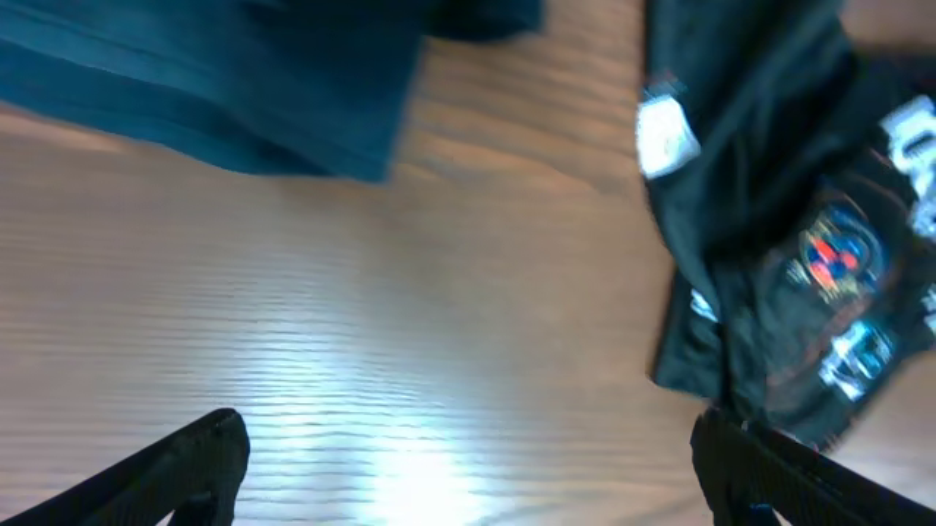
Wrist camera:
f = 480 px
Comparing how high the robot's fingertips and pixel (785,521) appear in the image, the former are higher.
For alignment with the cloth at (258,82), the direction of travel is left.
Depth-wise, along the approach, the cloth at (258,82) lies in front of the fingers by 5.0 inches.
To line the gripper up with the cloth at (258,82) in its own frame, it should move 3.3 inches left and 2.2 inches up.
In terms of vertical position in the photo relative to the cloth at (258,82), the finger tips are further down.
